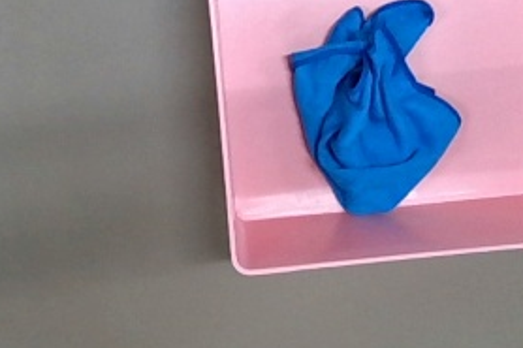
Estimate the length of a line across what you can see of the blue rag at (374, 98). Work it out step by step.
True size ≈ 16.5 cm
Edge pixels: (352, 10), (400, 200)
Size in the image = sqrt((400 - 352)^2 + (200 - 10)^2) = 196 px
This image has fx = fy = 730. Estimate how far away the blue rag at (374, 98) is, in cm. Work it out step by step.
Depth = focal length * true size / size in the image = 730 * 16.5 / 196 = 61.5 cm
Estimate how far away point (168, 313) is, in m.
0.658
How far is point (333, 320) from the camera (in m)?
0.662
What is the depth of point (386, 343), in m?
0.666
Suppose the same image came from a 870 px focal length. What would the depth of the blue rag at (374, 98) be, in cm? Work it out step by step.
Depth = focal length * true size / size in the image = 870 * 16.5 / 196 = 73.2 cm
